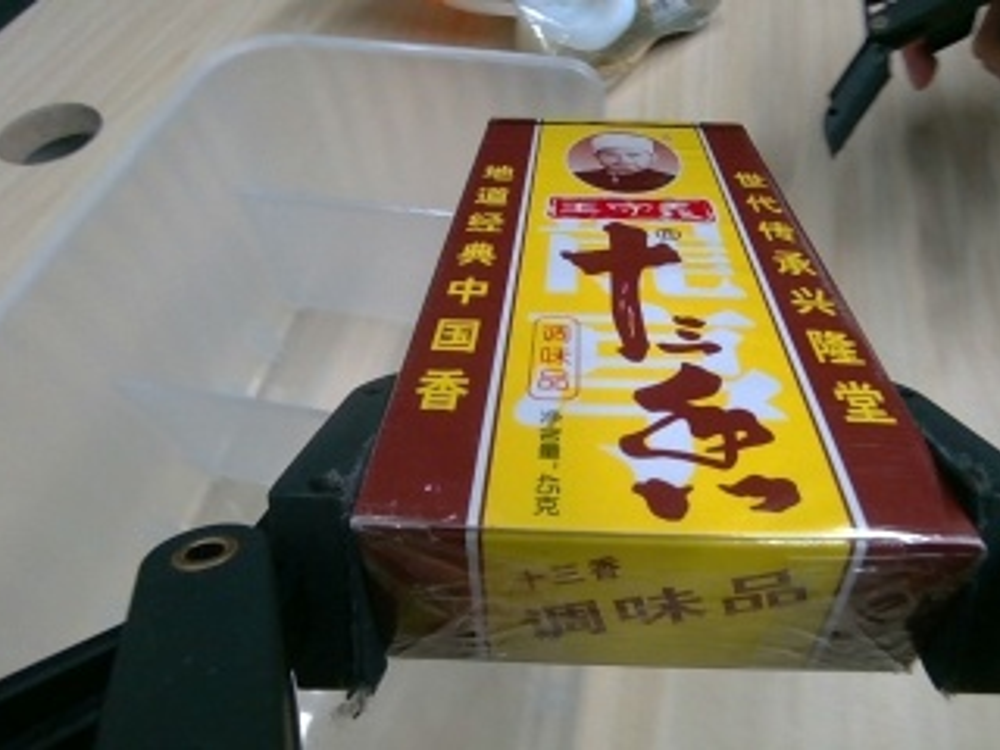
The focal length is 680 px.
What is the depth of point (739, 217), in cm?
12.0
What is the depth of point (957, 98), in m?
0.355
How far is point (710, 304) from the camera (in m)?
0.094
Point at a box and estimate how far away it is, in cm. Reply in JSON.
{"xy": [654, 498], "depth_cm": 6.9}
